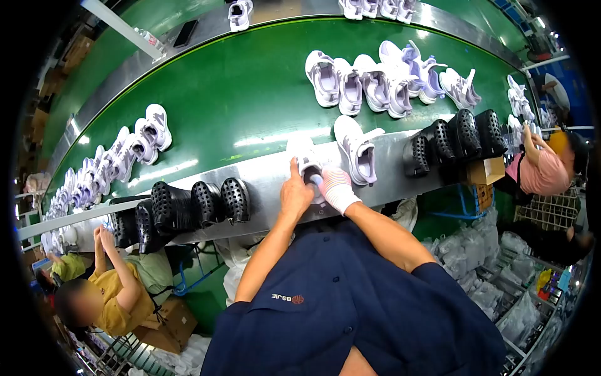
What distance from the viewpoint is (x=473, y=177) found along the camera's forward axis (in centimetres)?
60.6

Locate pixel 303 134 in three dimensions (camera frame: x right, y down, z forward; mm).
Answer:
(-16, -177, 602)

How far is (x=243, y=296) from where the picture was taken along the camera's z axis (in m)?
0.314

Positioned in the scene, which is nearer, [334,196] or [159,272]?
[334,196]

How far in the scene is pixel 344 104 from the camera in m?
0.578

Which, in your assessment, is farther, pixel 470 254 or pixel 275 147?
pixel 470 254

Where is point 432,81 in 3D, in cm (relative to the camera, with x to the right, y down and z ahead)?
(50.4, -43.6, 56.0)

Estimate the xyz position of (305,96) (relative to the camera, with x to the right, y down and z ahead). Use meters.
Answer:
(-0.008, -0.318, 0.601)

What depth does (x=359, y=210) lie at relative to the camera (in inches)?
16.66

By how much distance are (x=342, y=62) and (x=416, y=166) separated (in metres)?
0.428

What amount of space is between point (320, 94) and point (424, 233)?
1.552m

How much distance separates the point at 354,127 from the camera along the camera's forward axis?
0.550 metres

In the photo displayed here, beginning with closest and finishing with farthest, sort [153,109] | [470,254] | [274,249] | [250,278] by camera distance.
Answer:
[250,278], [274,249], [153,109], [470,254]

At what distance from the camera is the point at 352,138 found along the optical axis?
0.535m

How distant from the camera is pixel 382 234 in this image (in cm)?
36.8

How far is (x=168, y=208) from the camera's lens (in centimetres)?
38.4

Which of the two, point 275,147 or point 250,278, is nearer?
point 250,278

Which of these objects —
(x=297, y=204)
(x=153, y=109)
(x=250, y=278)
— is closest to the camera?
(x=250, y=278)

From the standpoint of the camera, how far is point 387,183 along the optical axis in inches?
24.30

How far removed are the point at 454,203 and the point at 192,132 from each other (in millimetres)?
1930

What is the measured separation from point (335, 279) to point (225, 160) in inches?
20.38

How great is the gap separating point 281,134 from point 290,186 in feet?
0.735

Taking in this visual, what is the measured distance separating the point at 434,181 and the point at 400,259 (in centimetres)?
45.9
